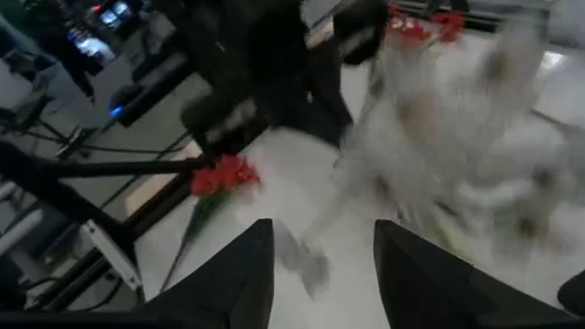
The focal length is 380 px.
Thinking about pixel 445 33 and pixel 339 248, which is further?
pixel 445 33

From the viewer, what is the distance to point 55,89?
12.235 feet

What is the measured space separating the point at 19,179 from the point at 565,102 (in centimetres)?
78.8

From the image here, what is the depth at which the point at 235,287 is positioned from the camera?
0.065 meters

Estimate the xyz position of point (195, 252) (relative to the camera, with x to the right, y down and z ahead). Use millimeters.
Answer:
(-163, 148, 637)

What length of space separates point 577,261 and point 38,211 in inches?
71.34

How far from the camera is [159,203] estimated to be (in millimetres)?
771

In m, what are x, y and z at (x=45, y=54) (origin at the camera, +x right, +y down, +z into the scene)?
(-2.464, -1.094, 3.748)

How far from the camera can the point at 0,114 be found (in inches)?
129.17

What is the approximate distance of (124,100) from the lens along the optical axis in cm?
112.1

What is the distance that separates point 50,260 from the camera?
5.659ft

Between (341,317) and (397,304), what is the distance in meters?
0.378

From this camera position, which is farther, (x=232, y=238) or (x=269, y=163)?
(x=269, y=163)

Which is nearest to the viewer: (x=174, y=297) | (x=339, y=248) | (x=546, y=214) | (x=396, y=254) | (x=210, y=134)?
(x=174, y=297)

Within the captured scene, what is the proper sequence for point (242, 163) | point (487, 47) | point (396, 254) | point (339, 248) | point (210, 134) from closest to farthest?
point (396, 254), point (210, 134), point (339, 248), point (487, 47), point (242, 163)

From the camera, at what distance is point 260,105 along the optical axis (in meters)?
0.290

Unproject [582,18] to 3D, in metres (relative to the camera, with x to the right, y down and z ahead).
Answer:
(0.271, -0.137, 0.355)

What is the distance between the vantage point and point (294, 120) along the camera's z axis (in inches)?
11.49

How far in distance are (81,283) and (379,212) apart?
0.607 metres

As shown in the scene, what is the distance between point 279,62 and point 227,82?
0.139 feet

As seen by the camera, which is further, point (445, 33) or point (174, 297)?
point (445, 33)

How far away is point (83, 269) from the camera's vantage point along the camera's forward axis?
0.757 m

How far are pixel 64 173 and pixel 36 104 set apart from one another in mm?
3428
